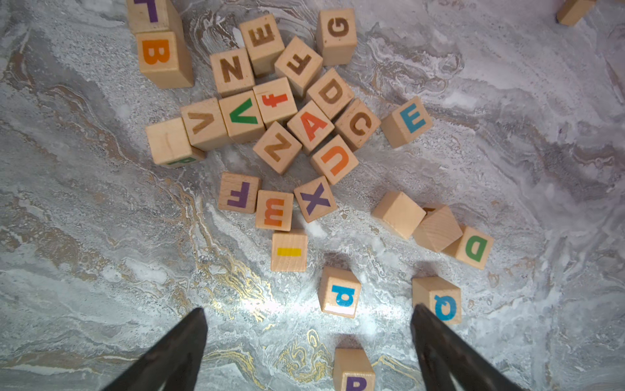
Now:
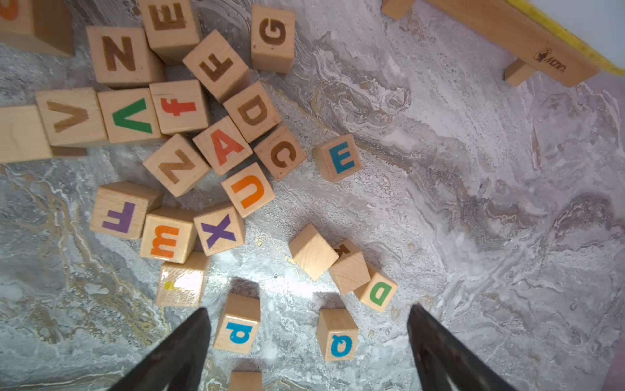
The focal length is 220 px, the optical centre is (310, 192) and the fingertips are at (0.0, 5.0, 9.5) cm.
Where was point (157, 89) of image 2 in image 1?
[259, 89]
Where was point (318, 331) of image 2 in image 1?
[414, 301]
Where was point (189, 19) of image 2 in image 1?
[276, 33]
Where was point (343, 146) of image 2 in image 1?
[412, 107]
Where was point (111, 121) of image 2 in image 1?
[229, 119]
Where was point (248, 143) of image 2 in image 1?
[330, 119]
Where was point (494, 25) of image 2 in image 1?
out of view
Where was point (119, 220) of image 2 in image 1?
[239, 198]
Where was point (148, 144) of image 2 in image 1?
[248, 141]
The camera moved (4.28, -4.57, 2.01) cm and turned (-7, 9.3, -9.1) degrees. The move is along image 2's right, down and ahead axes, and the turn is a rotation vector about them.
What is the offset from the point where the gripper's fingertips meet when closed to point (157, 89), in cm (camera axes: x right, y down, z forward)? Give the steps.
In image 1: (259, 89)
Lens distortion: small
With the camera's turn undone = (259, 89) rotated by (7, -9.3, 9.1) degrees = (236, 37)
Shift in x = 236 - 157 = 79 px
Pixels from centre = 236 - 310 = -74 px
Depth = (focal length * move right - pixels from centre * move ahead) / shift = (220 * 4.28 - (-74) * 2.01) / 79 = (941.6 - (-148.74)) / 79 = 1090.34 / 79 = 13.8 cm
Right of the camera ~ -9.6 cm
Down from the camera ~ -6.1 cm
From the fingertips = (right, down, depth) - fingertips = (-9.6, -6.1, 13.8) - (0.0, 5.0, 9.5) = (-9.6, -11.1, 4.3) cm
Between the fingers? no
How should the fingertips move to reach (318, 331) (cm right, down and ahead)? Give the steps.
In image 1: (414, 301)
Lens distortion: small
With the camera's turn undone = (414, 301) rotated by (7, -9.3, 9.1) degrees = (355, 275)
Shift in y = 275 - 331 = -56 px
Pixels from centre = 275 - 192 = 83 px
Depth = (focal length * move down - pixels from centre * move ahead) / shift = (220 * (-4.57) - 83 * 2.01) / (-56) = (-1005.4 - 166.83) / (-56) = -1172.23 / (-56) = 20.9 cm
Right of the camera ~ 0.8 cm
Down from the camera ~ 12.4 cm
From the fingertips = (right, down, depth) - fingertips = (0.8, 12.4, 20.9) - (0.0, 5.0, 9.5) = (0.8, 7.4, 11.4) cm
Between the fingers? no
